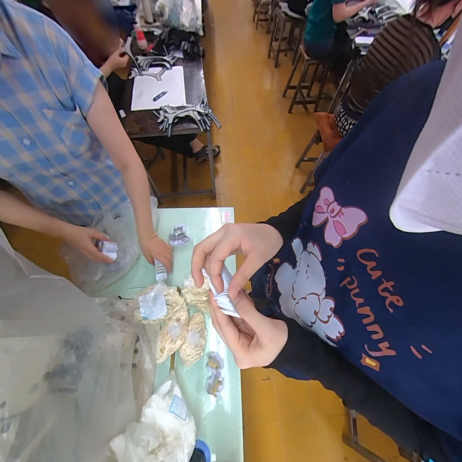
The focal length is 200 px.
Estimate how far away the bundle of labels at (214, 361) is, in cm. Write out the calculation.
Edges: (214, 351), (214, 371)
True size: about 6.0 cm
Apparent size = 371 - 351 = 20 px
Distance = focal length * true size / apparent size = 200 * 6.0 / 20 = 60.0 cm
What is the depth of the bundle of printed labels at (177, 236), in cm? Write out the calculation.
Edges: (168, 238), (190, 238)
True size: about 8.6 cm
Apparent size = 190 - 168 = 22 px
Distance = focal length * true size / apparent size = 200 * 8.6 / 22 = 78.2 cm
